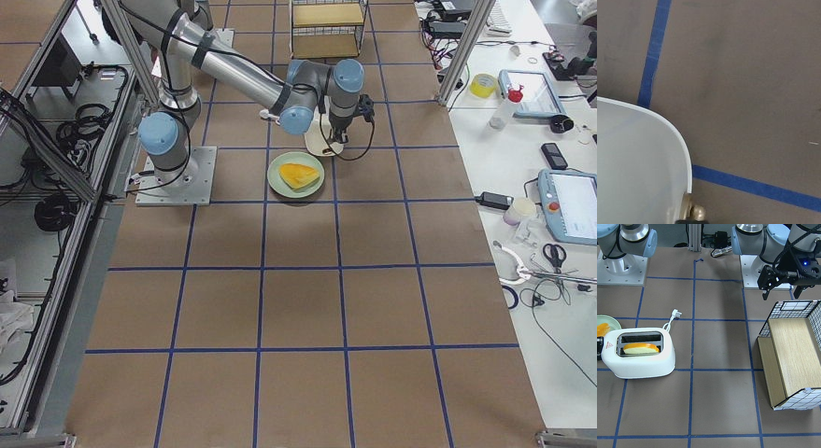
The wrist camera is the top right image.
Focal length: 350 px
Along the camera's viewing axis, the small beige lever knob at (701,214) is 0.259 meters out.
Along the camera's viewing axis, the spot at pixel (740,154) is 0.262 meters out.
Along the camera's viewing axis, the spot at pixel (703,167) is 0.265 meters out.
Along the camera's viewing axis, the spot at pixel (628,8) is 0.259 meters out.
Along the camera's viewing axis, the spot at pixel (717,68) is 0.258 meters out.
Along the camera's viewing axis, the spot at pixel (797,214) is 0.263 meters out.
